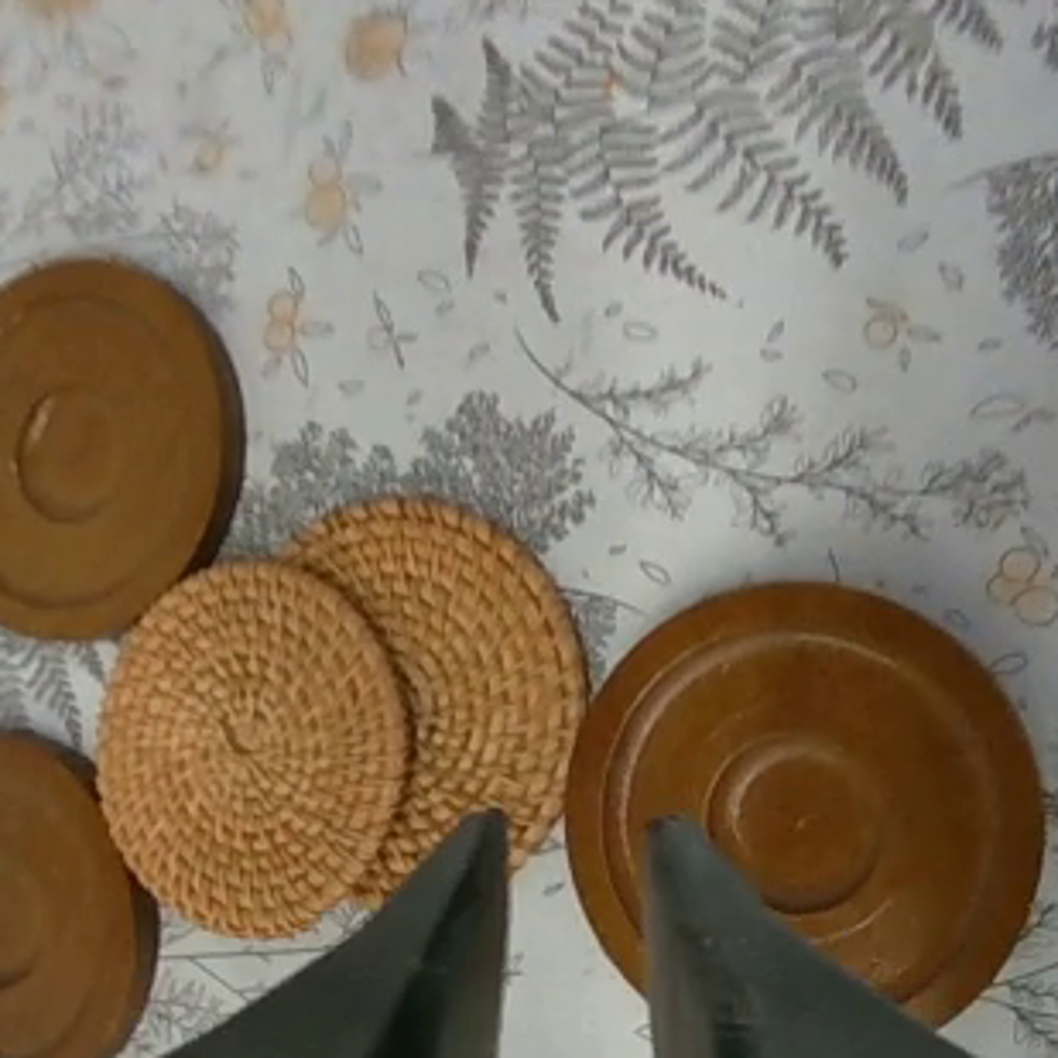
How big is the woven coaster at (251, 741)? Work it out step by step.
Actual span ≈ 9.7 cm
Opposite edges: (255, 566), (255, 936)
Span in the image = 936 − 566 = 370 px
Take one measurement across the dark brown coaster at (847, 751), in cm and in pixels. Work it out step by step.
Actual span ≈ 10.6 cm
Opposite edges: (574, 768), (1044, 823)
Span in the image = √((1044 − 574)² + (823 − 768)²) = 473 px
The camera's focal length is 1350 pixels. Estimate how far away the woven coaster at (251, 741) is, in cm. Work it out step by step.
Depth = focal length × actual span / span in the image = 1350 × 9.7 / 370 = 35.4 cm
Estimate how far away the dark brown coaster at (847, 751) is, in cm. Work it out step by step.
Depth = focal length × actual span / span in the image = 1350 × 10.6 / 473 = 30.3 cm
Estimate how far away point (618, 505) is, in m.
0.330
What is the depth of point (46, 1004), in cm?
38.3
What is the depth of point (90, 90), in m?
0.391
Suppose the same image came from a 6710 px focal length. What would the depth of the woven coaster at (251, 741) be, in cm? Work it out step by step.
Depth = focal length × actual span / span in the image = 6710 × 9.7 / 370 = 175.9 cm
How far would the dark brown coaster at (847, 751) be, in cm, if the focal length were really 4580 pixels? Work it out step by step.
Depth = focal length × actual span / span in the image = 4580 × 10.6 / 473 = 102.6 cm
